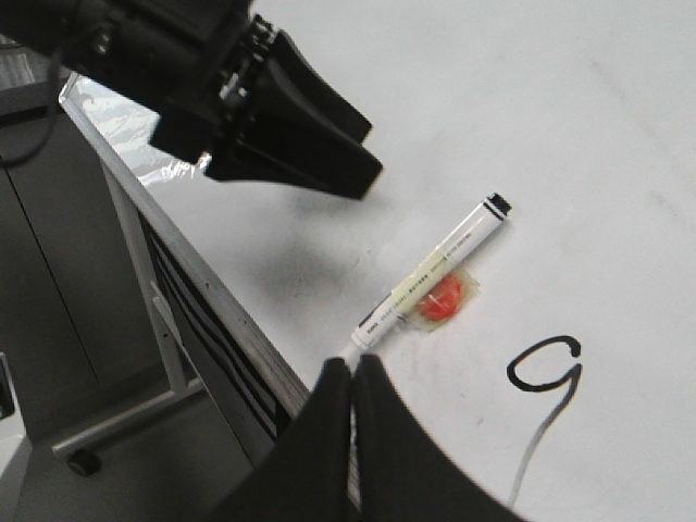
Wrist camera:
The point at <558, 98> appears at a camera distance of three hundred one millimetres.
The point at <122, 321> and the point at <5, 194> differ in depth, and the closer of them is the point at <5, 194>.
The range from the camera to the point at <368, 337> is three hundred four millimetres.
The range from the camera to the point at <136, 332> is one thousand one hundred eighty-one millimetres.
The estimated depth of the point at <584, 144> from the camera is two hundred eighty-four millimetres.
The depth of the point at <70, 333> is one thousand one hundred fourteen millimetres.
